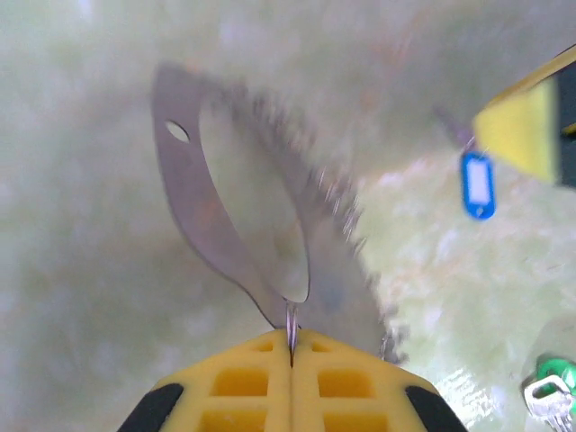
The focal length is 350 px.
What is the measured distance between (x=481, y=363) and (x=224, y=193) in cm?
18.2

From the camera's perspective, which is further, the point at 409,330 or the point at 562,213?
the point at 562,213

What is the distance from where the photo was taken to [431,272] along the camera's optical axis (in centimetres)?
21.8

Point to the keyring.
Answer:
(194, 193)

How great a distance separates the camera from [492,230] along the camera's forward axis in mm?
233

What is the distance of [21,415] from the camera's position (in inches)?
6.54

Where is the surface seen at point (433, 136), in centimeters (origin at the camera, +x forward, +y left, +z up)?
(24.8, -10.2, 5.6)

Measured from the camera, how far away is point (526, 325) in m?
0.217

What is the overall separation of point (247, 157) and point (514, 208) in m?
0.185

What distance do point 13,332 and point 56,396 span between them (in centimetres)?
3.9

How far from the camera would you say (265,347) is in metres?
0.081

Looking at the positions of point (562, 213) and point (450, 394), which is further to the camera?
point (562, 213)

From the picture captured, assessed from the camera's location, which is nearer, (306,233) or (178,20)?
(306,233)

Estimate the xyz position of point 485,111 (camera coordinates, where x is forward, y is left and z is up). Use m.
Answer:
(0.136, -0.077, 0.041)

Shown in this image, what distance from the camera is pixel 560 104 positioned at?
11.0cm

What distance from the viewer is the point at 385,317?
0.206m

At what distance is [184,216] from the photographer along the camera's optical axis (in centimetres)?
20.6

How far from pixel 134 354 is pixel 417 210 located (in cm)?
18.6
